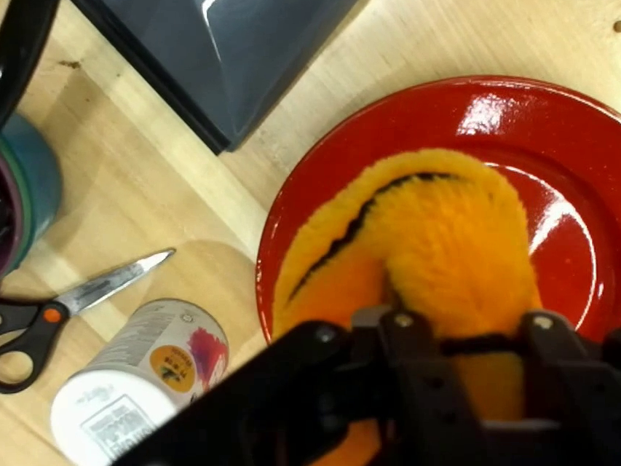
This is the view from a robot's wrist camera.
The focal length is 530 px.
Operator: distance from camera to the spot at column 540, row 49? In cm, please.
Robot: 28.5 cm.
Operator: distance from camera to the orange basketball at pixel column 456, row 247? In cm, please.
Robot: 15.1 cm.
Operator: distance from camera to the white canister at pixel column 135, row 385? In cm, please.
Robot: 28.3 cm.
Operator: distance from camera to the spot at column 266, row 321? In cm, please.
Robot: 33.3 cm.
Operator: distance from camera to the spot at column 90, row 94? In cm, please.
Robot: 33.5 cm.
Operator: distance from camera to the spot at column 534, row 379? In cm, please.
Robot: 11.1 cm.
